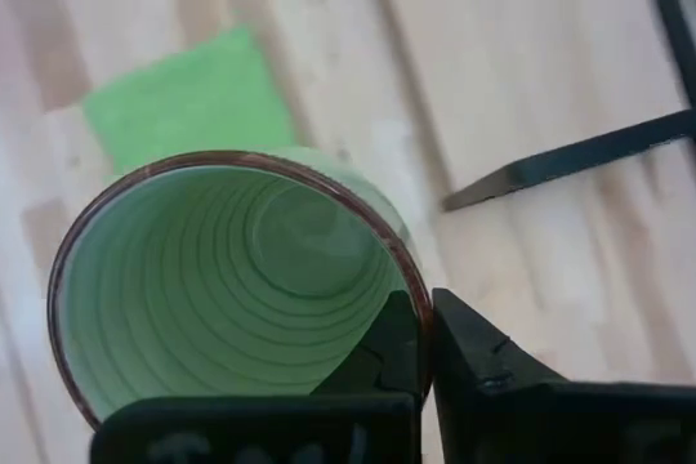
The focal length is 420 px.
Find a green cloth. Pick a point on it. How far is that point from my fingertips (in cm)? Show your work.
Where the fingertips would meet: pixel (413, 306), depth ≈ 10.9 cm
Green cloth: pixel (195, 103), depth ≈ 34.9 cm
Ahead = object depth - fingertip depth = 34.9 - 10.9 = 24.0 cm
Right of the fingertips ≈ -15.9 cm
Down from the fingertips ≈ -12.8 cm
Straight-line distance = √(ahead² + right² + down²) = √(24.0² + (-15.9)² + (-12.8)²) = 31.5 cm
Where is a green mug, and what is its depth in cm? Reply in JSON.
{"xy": [232, 264], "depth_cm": 15.3}
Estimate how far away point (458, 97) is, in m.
0.33
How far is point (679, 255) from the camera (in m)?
0.37
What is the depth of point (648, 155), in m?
0.37
